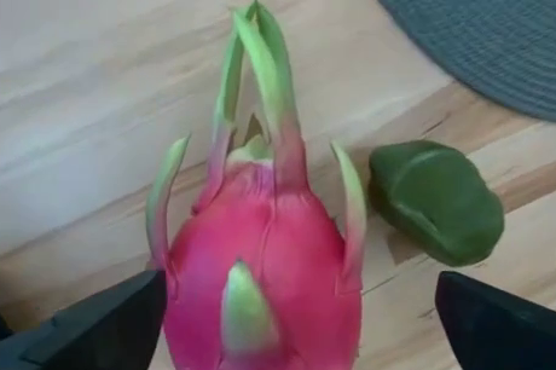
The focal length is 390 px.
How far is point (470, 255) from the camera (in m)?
0.194
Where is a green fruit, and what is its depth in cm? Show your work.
Position in the image: (432, 197)
Edges: (376, 149), (495, 243)
Size in the image = sqrt((495 - 376)^2 + (243 - 149)^2) = 152 px
Physical size ≈ 7.6 cm
Distance = focal length * physical size / size in the image = 390 * 7.6 / 152 = 19.5 cm
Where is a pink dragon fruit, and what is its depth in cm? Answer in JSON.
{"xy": [260, 261], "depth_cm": 13.7}
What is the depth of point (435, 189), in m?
0.187
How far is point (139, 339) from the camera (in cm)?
8.8
